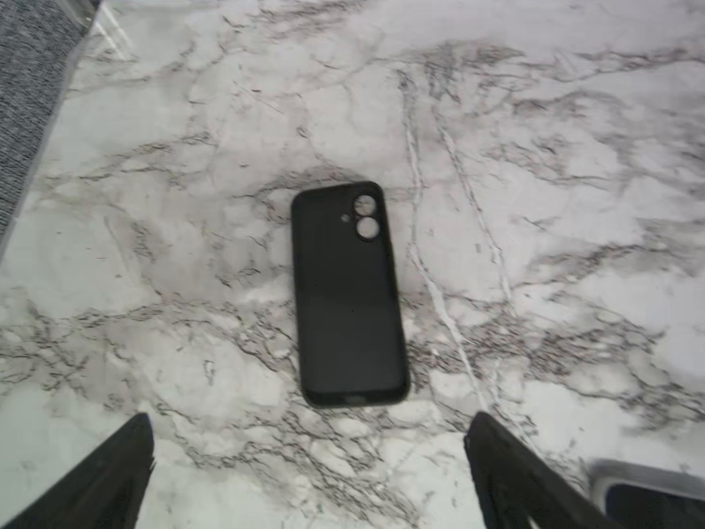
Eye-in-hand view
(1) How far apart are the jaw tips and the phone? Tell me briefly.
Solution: The phone is located 14.1 centimeters from the end effector's fingertips.
